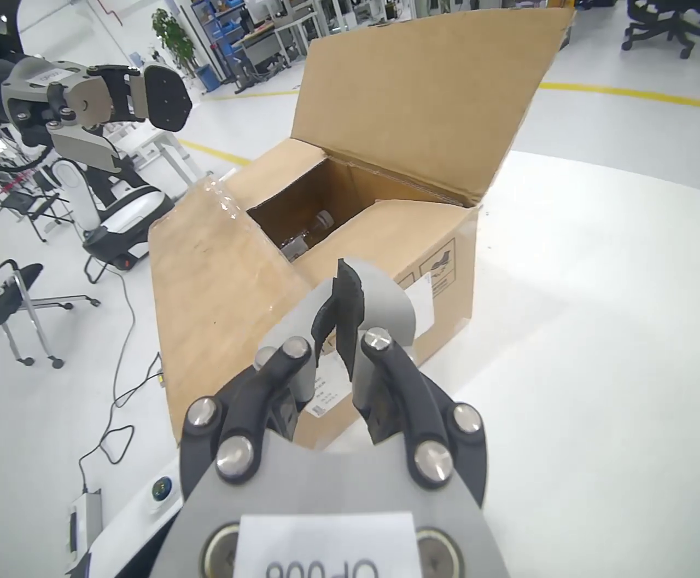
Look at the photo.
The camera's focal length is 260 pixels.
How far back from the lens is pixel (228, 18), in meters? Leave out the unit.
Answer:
4.374
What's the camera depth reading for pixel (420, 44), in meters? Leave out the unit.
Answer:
0.205
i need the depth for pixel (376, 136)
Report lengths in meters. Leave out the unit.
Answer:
0.249
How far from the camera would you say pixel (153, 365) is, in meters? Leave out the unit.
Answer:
1.255
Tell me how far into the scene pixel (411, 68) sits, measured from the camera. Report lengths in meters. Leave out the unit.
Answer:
0.213
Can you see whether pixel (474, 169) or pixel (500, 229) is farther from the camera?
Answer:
pixel (500, 229)
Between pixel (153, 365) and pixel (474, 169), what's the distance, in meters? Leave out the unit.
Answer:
1.552
